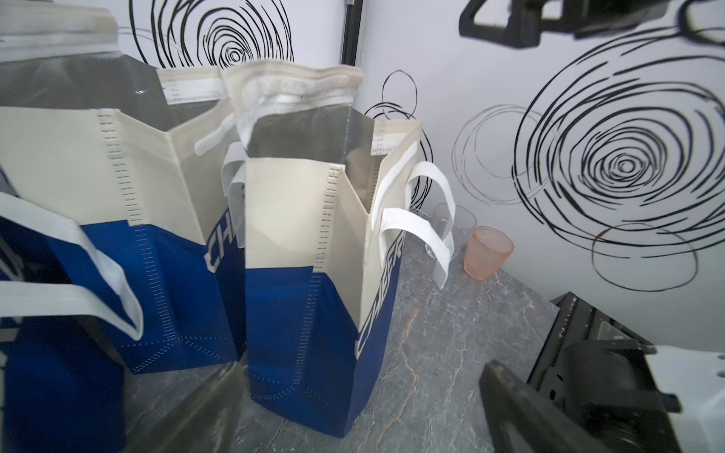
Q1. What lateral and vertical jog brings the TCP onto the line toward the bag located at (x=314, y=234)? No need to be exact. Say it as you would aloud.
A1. thirty millimetres left, then eight millimetres up

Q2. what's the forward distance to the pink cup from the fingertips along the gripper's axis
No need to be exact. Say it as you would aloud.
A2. three hundred twenty-four millimetres

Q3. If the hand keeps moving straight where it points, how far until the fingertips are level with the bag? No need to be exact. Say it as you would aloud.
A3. eighty-seven millimetres

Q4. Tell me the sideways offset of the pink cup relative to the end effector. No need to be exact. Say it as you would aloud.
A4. two hundred thirty millimetres right

